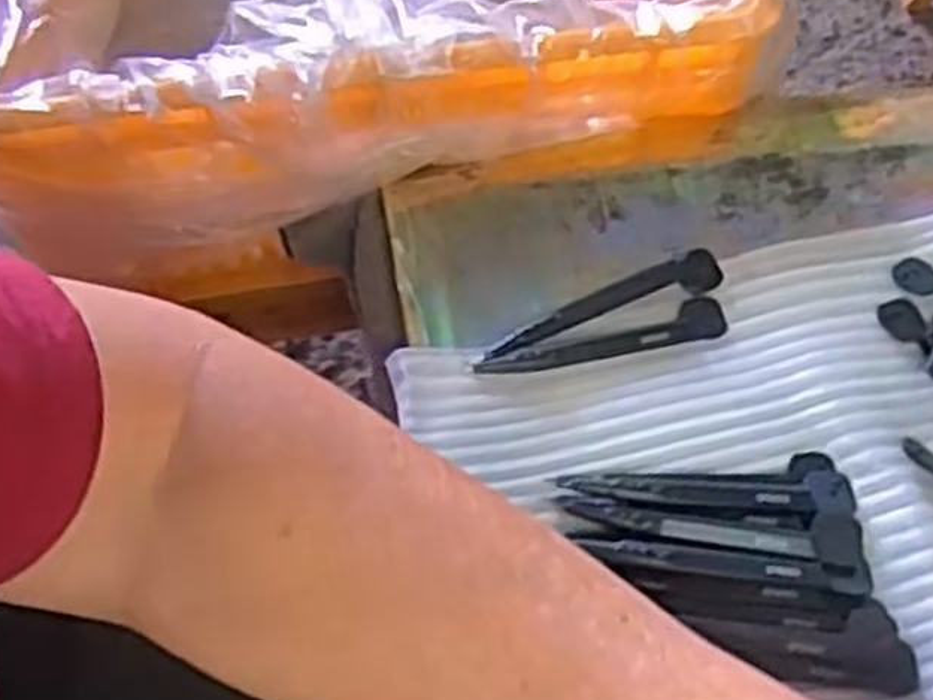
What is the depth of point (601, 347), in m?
0.435
